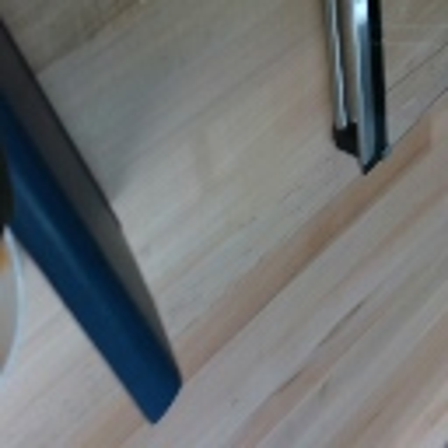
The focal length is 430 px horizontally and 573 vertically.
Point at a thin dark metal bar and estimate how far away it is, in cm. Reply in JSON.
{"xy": [355, 78], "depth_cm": 31.6}
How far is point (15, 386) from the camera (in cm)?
28.6
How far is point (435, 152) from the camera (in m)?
0.427
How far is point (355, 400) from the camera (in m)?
0.469
